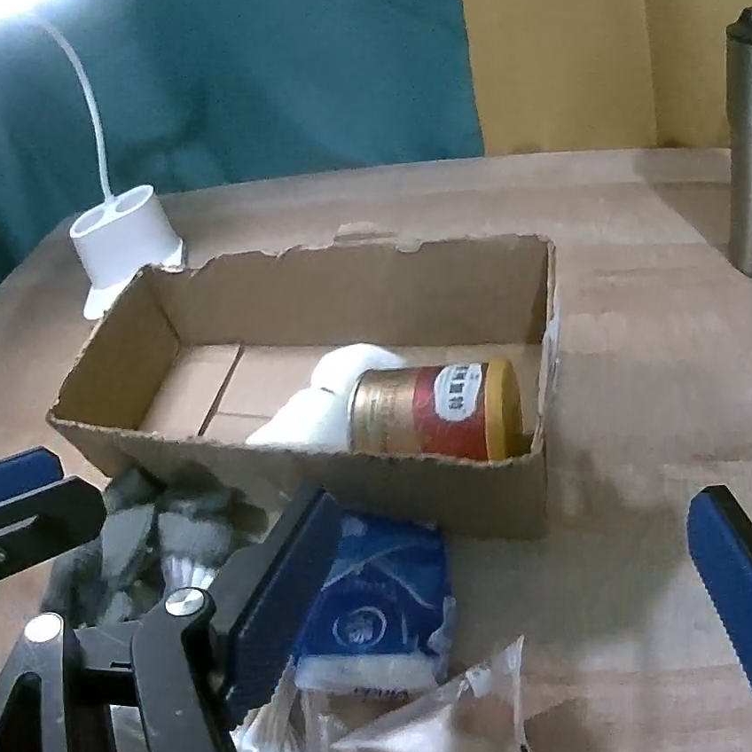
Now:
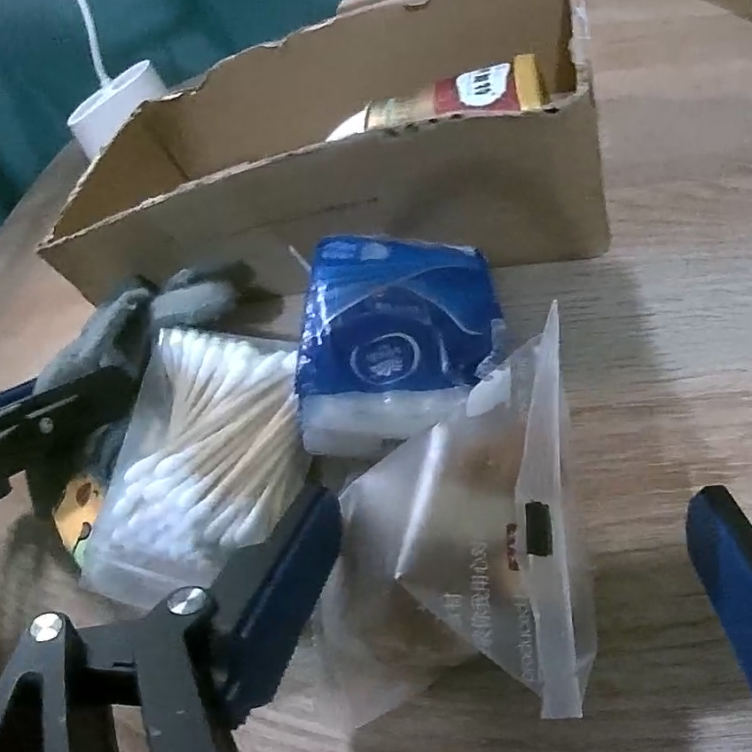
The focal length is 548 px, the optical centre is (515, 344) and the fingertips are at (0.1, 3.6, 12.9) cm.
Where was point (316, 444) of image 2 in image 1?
[305, 685]
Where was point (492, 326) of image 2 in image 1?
[444, 603]
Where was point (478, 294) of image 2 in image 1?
[435, 573]
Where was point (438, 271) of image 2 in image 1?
[404, 551]
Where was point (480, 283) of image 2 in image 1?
[437, 562]
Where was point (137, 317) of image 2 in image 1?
[152, 549]
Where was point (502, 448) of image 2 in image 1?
[472, 715]
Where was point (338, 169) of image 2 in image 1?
[327, 464]
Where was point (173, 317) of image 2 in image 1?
[184, 551]
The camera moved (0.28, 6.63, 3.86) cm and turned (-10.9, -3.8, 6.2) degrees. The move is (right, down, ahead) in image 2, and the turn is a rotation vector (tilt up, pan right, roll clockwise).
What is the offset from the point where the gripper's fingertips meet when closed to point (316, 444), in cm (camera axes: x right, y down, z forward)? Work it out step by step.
In image 1: (305, 685)
Lens distortion: too large to triangulate
Depth ≈ 13.6 cm
Right of the camera ≈ -5.3 cm
Down from the camera ≈ 2.6 cm
Offset = (right, down, depth) - fingertips = (-5.3, 2.6, 13.6) - (0.1, 3.6, 12.9) = (-5.4, -1.0, 0.7) cm
Between the fingers? no
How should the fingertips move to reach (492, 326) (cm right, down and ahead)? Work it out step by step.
In image 1: (444, 603)
Lens distortion: too large to triangulate
Depth ≈ 16.2 cm
Right of the camera = (x - centre x) * depth / focal length = (492 - 515) * 16.2 / 548 = -0.7 cm
Down from the camera = (y - centre y) * depth / focal length = (326 - 344) * 16.2 / 548 = -0.5 cm
Offset = (right, down, depth) - fingertips = (-0.7, -0.5, 16.2) - (0.1, 3.6, 12.9) = (-0.8, -4.1, 3.3) cm
Between the fingers? no
